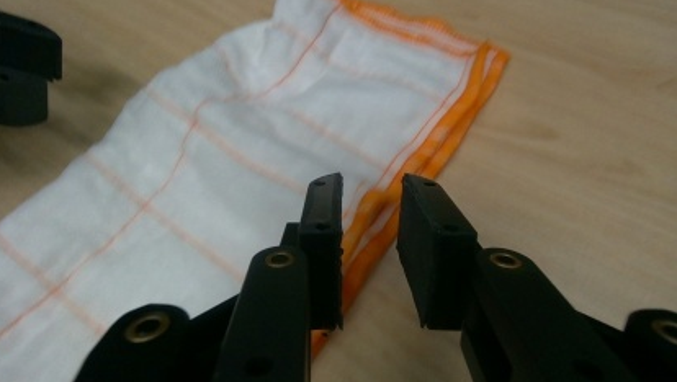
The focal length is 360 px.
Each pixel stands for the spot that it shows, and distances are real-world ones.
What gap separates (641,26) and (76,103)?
0.33 m

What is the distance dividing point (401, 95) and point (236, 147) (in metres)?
0.09

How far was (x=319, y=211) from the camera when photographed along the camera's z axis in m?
0.09

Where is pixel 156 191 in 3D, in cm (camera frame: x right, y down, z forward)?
(-8.7, 0.0, 16.9)

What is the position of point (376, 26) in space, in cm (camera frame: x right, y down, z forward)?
(2.3, -9.8, 21.2)

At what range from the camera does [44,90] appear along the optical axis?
136 millimetres

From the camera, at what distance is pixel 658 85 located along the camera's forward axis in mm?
180

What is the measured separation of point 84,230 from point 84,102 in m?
0.09

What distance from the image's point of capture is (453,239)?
0.07 m

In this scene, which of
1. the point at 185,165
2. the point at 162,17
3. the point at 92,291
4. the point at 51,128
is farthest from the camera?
the point at 162,17

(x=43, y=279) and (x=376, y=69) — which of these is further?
(x=376, y=69)

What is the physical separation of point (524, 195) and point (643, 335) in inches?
4.28

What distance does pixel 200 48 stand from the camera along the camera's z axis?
8.58 inches

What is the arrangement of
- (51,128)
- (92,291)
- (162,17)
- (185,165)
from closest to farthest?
(92,291) → (185,165) → (51,128) → (162,17)

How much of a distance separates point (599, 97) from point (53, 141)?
288mm

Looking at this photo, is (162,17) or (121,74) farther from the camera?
(162,17)

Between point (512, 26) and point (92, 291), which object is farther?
point (512, 26)

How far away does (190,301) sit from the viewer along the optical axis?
0.14 m

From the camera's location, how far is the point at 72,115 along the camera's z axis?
0.652 feet

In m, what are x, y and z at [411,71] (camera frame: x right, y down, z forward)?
(0.040, -0.066, 0.196)

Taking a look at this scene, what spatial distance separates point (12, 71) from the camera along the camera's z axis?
132 millimetres

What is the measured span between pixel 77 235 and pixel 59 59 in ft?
0.27

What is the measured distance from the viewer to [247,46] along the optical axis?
0.19 m
